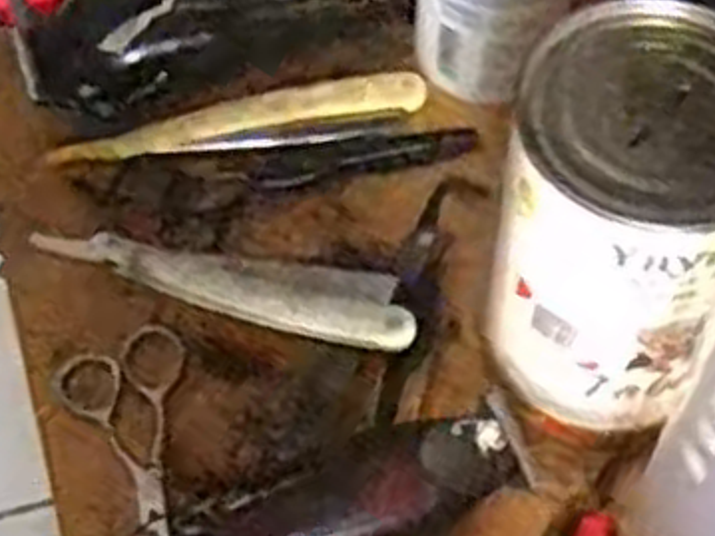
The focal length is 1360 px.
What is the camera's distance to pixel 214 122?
565mm

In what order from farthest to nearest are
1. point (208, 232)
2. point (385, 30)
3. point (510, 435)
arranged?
point (385, 30), point (208, 232), point (510, 435)

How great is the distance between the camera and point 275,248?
52.7 cm

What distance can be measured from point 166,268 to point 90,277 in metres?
0.030

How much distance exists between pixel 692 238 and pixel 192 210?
224 mm

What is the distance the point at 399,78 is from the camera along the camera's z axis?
22.72 inches

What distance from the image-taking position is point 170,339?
0.509 meters

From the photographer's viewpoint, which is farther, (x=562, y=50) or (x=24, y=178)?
(x=24, y=178)

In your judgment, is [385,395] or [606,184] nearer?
[606,184]

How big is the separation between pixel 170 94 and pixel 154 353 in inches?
4.54

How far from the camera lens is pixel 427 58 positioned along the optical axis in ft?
1.846

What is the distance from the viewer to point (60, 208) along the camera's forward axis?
1.802 feet

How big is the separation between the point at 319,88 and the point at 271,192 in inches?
2.35

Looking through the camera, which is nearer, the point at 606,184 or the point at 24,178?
the point at 606,184

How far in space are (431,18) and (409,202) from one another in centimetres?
7.6

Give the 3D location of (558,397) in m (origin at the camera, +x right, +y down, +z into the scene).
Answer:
(0.068, 0.044, 0.459)

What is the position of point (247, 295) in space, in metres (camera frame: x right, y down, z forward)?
(-0.041, 0.011, 0.515)

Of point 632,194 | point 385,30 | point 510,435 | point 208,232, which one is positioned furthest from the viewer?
point 385,30

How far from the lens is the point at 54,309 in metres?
0.521

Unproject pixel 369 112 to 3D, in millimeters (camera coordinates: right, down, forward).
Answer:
(5, -65, 572)

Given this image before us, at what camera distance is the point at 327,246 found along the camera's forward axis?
0.526 m

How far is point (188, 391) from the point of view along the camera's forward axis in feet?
1.632

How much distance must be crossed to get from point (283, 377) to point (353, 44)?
0.535 feet
